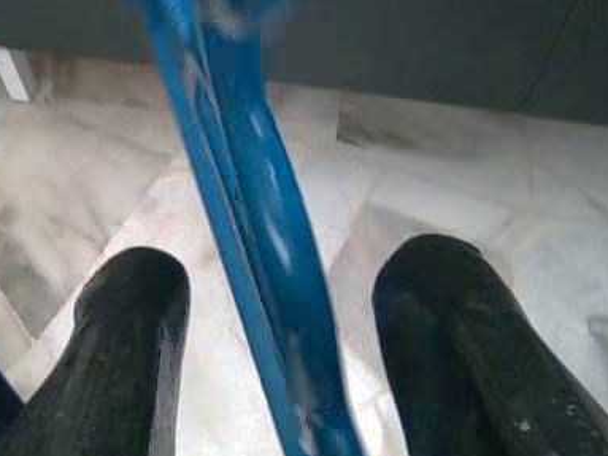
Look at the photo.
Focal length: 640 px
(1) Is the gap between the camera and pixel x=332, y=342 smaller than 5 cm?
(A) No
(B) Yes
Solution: (A) No
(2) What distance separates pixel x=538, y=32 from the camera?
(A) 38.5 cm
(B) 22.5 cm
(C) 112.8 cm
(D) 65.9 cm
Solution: (D) 65.9 cm
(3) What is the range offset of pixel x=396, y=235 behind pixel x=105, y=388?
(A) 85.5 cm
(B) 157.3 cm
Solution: (A) 85.5 cm
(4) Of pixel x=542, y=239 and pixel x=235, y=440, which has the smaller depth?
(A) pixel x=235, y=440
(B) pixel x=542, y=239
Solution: (A) pixel x=235, y=440
